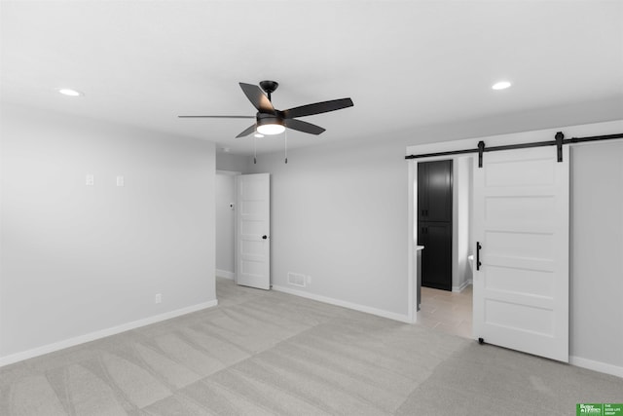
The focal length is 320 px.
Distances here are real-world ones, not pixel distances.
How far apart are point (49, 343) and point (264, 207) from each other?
11.3 feet

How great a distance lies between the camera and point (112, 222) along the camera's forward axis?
3.88m

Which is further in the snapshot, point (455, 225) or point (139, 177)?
point (455, 225)

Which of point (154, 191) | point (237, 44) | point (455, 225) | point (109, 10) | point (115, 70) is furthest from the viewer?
point (455, 225)

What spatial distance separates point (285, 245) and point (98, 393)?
344 centimetres

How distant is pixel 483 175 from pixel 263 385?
3.13 meters

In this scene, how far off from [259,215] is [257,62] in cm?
391

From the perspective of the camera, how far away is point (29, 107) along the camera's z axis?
3.24m

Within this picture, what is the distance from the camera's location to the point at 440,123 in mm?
3904

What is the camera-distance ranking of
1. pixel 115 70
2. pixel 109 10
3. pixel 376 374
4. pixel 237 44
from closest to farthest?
1. pixel 109 10
2. pixel 237 44
3. pixel 115 70
4. pixel 376 374

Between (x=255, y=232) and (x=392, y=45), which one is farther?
(x=255, y=232)

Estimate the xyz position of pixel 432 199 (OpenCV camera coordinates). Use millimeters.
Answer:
(2261, -163, 6000)

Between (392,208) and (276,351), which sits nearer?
(276,351)

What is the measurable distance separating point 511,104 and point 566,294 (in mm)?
1940

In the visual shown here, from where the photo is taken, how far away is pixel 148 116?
3.57 meters

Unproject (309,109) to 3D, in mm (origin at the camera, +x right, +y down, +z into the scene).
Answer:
(-18, -737, 2412)

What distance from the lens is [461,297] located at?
5.43m

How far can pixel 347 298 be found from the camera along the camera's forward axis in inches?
193

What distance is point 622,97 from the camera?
292cm

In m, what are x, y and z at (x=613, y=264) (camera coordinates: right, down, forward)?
(2.80, 0.52, 2.97)

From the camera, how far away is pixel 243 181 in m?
6.13

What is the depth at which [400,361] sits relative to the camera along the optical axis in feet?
10.4

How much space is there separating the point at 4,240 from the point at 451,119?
481 cm
